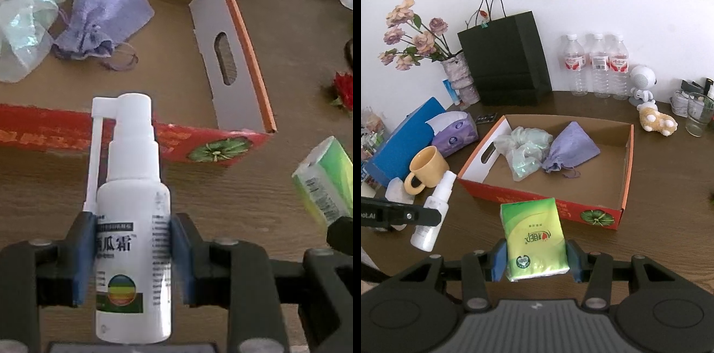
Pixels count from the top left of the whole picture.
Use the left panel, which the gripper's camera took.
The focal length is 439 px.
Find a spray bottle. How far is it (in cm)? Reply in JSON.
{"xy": [133, 251], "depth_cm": 14.0}
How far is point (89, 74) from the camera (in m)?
0.43
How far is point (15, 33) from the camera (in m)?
0.36
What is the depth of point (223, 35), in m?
0.49
